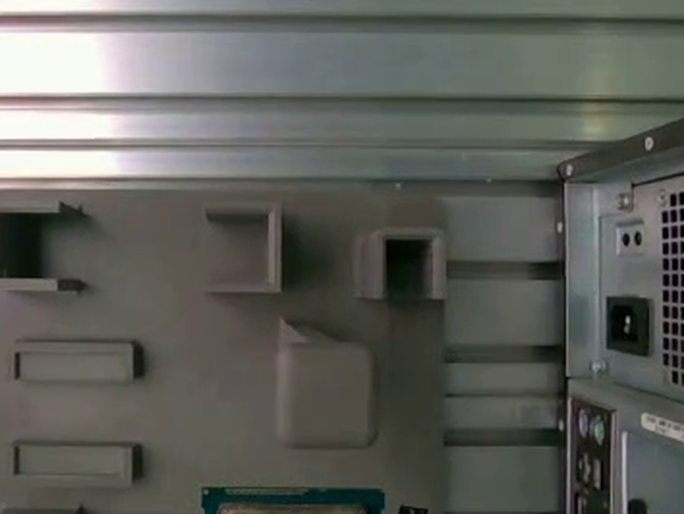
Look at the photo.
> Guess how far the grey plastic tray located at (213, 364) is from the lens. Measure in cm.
About 35.4 cm
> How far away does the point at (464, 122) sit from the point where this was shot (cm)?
About 38.0 cm
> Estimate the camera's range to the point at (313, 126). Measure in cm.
About 37.1 cm
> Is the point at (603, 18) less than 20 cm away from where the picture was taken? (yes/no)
No
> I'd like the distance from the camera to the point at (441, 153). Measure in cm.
About 37.8 cm
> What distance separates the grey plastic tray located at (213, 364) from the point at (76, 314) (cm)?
About 6.9 cm
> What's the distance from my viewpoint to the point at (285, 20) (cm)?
About 37.1 cm
